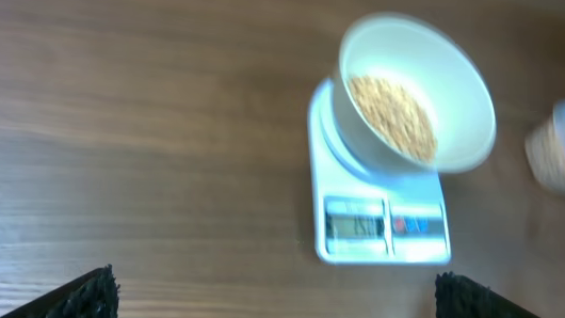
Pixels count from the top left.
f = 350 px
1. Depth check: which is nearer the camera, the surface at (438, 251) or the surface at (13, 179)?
The surface at (13, 179), by the look of it.
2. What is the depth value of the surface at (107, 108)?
Looks like 33 cm.
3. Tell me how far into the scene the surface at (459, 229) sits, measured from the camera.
About 39 cm.
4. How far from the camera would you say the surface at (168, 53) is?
That's 38 cm.
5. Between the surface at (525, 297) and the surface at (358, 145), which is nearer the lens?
Pretty sure it's the surface at (358, 145).
